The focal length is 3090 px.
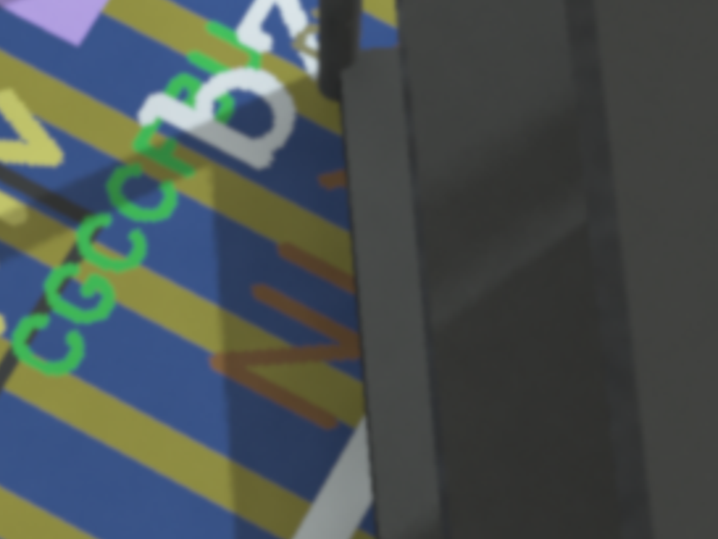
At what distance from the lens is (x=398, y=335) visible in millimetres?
613

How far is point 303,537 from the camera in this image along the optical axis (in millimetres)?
615

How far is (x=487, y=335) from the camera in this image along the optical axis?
16.36 inches

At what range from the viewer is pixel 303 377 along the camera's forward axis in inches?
24.68

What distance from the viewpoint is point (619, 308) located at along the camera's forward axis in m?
0.224

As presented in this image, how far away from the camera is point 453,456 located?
1.344 feet
